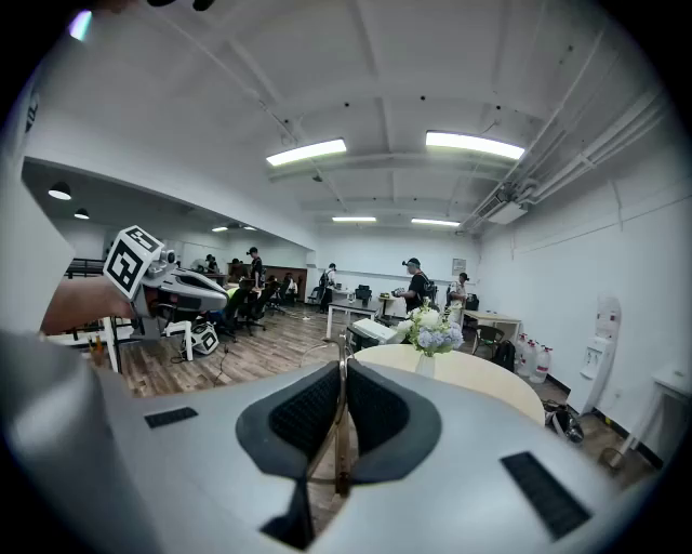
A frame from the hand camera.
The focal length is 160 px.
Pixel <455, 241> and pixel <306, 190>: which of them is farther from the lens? Pixel <455, 241>.
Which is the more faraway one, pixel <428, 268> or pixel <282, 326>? Pixel <428, 268>.
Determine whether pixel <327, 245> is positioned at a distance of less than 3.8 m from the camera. No.
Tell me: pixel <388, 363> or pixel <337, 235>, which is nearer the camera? Pixel <388, 363>.
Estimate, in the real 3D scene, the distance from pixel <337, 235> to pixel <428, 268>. 3.04 m.
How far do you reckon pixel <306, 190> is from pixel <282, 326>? 3.21 m.
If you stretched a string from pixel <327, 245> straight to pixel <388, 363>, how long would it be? 4.86 m.
